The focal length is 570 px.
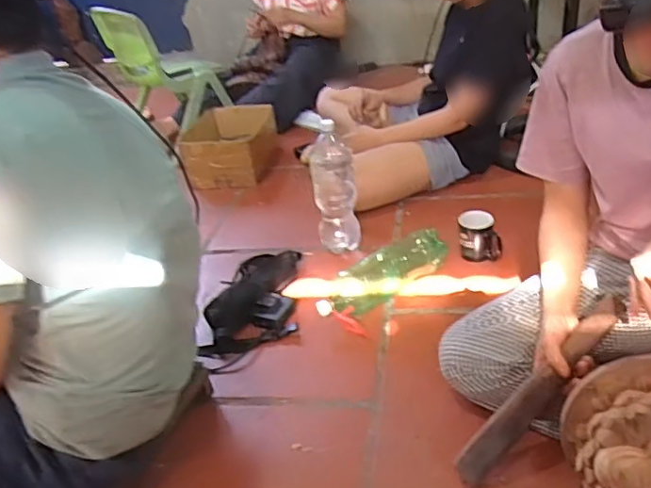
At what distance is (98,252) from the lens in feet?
2.448

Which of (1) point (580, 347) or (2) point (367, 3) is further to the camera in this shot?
(2) point (367, 3)

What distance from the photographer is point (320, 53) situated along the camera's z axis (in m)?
2.402

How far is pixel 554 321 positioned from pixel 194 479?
2.085ft

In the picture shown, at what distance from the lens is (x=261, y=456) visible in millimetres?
963

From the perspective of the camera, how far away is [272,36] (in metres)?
2.430

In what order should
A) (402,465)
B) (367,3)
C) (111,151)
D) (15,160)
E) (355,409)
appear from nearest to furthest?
(15,160) → (111,151) → (402,465) → (355,409) → (367,3)

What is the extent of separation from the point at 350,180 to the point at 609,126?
2.192 feet

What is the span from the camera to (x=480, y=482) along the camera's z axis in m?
0.823

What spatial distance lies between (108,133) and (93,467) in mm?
453

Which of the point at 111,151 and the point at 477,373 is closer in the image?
the point at 111,151

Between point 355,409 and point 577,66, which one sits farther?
point 355,409

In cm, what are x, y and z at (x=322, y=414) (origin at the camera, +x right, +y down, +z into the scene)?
(-0.3, 30.6, 101.8)

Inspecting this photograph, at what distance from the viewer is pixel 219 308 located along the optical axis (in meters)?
1.295

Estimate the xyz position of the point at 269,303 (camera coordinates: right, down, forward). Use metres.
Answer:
(-0.116, 0.129, 1.237)

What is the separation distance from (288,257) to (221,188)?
60.6cm

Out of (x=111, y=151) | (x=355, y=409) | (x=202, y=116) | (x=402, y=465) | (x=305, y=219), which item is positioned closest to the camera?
(x=111, y=151)

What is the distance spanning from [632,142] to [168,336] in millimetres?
734

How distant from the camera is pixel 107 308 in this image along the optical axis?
0.736 m

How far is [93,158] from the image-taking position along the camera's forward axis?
74.5 centimetres

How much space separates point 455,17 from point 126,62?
1.185 meters

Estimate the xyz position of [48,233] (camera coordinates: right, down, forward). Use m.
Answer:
(-0.316, -0.012, 0.697)

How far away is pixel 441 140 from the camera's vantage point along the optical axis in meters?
1.610
